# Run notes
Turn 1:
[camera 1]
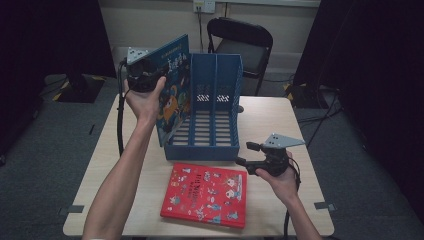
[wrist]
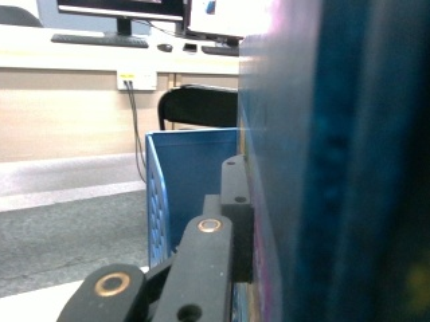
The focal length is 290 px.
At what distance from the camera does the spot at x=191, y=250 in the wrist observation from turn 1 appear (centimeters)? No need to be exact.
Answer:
7 cm, roughly.
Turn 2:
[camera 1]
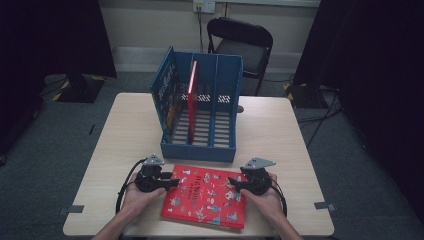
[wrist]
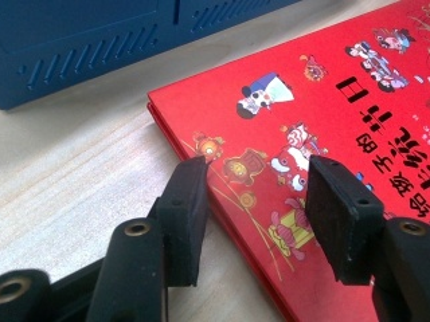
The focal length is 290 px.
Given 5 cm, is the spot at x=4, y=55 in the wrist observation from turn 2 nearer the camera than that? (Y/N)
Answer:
N.
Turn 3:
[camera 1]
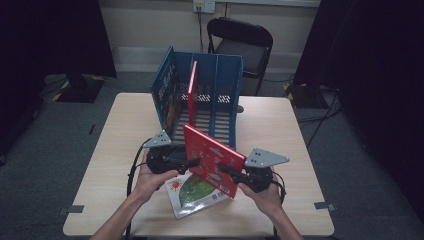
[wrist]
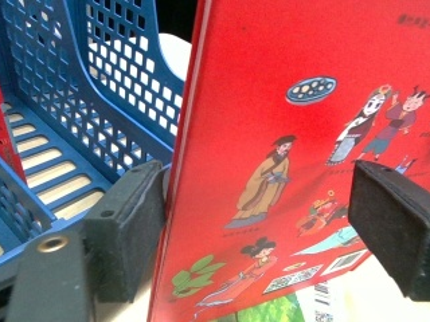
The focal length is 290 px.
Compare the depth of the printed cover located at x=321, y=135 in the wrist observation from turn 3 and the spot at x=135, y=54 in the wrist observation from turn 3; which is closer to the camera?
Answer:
The printed cover located at x=321, y=135 in the wrist observation from turn 3, I think.
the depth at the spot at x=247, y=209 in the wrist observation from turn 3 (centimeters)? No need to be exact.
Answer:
Roughly 12 cm from the viewpoint.
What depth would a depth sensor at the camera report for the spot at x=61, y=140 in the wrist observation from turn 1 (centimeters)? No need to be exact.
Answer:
About 143 cm.
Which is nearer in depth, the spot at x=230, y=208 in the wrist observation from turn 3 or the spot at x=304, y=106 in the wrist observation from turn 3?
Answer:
The spot at x=304, y=106 in the wrist observation from turn 3 sits closer.
